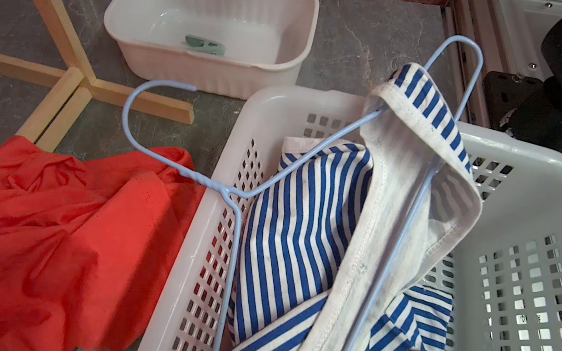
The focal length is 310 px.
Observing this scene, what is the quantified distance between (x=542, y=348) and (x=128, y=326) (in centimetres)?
30.0

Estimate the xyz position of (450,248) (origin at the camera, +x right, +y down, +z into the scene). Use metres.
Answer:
(0.113, 0.047, 0.225)

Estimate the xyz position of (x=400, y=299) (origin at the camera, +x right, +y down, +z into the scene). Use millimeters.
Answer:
(89, 89, 245)

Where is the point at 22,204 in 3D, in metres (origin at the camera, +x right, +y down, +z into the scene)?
(-0.213, 0.023, 0.235)

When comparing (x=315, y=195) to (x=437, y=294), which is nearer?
(x=315, y=195)

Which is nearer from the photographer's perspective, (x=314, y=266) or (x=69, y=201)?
(x=314, y=266)

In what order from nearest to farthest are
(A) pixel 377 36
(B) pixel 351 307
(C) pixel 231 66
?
(B) pixel 351 307
(C) pixel 231 66
(A) pixel 377 36

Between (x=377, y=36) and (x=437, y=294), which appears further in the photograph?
(x=377, y=36)

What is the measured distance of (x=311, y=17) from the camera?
15.85 inches

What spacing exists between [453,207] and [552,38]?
0.715 ft

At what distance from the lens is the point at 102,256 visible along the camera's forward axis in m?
0.224

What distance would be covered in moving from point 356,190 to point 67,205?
0.775 ft

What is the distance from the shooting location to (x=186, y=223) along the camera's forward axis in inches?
11.09

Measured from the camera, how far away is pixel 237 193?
22.2 cm

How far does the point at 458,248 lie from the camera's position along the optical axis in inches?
12.41

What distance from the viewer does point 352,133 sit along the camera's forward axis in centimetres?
25.9

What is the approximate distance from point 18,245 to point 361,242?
256 mm

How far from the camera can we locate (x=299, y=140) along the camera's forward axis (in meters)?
0.267

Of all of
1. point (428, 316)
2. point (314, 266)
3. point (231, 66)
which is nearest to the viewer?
point (314, 266)

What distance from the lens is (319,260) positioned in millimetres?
230

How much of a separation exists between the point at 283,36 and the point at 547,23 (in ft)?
1.342

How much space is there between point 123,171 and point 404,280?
0.934 ft

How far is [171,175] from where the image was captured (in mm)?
311
